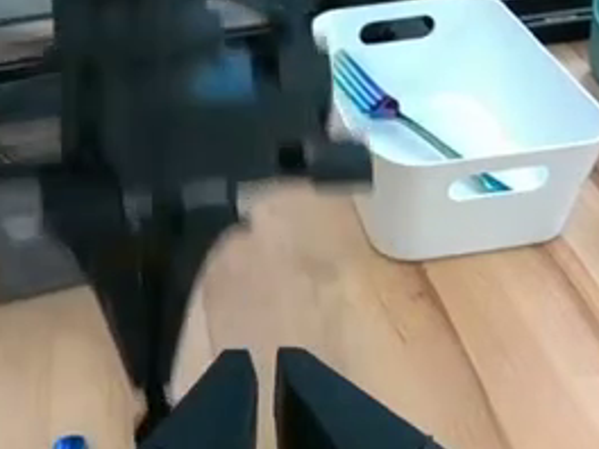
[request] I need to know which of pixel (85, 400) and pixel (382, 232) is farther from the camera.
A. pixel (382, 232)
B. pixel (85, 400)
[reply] A. pixel (382, 232)
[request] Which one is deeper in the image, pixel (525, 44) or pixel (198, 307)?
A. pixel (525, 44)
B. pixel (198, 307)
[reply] A. pixel (525, 44)
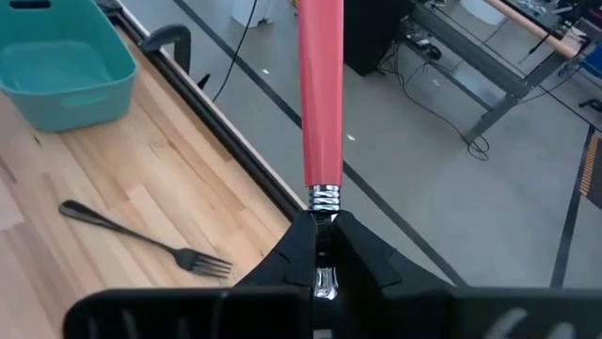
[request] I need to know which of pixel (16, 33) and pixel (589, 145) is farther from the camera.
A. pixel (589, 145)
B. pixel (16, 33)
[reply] A. pixel (589, 145)
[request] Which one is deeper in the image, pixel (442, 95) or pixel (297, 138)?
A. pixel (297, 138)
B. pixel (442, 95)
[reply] B. pixel (442, 95)
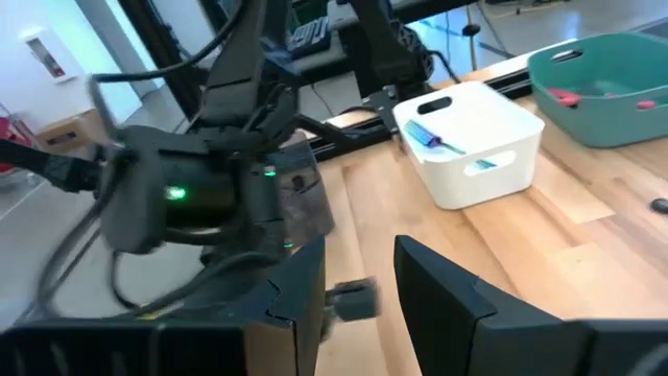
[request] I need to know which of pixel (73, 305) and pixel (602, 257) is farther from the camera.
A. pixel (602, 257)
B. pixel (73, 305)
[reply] B. pixel (73, 305)
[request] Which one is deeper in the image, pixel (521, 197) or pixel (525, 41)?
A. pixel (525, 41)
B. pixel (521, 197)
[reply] A. pixel (525, 41)
